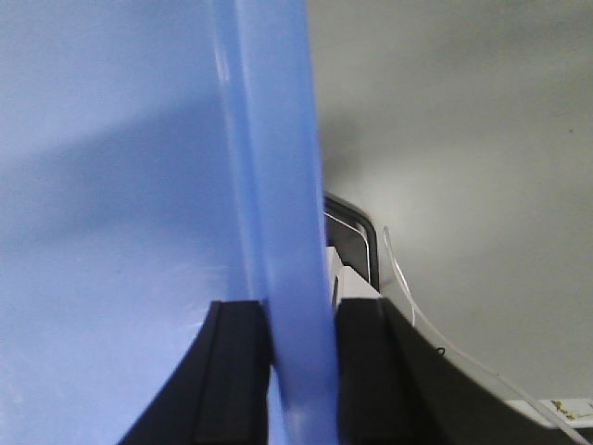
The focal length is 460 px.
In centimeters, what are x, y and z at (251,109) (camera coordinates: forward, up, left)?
(10.5, 2.2, 1.0)

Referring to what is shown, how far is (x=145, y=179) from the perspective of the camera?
13.6cm

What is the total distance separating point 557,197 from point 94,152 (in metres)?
0.994

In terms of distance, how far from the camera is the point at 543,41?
2.991ft

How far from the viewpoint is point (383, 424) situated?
75 millimetres

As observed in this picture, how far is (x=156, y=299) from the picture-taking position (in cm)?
14.5

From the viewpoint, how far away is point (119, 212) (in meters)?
0.139

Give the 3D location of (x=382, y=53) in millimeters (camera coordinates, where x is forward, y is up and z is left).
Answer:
(933, 312, -175)

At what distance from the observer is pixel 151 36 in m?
0.134

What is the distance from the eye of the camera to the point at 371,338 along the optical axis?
0.320ft

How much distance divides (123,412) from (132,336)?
0.112 ft

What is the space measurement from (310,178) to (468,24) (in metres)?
0.949

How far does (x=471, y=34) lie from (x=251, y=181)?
88.8 cm

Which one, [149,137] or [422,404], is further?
[149,137]

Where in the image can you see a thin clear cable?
[417, 307]

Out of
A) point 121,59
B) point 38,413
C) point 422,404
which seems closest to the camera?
point 422,404

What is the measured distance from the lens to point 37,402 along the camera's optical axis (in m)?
0.165
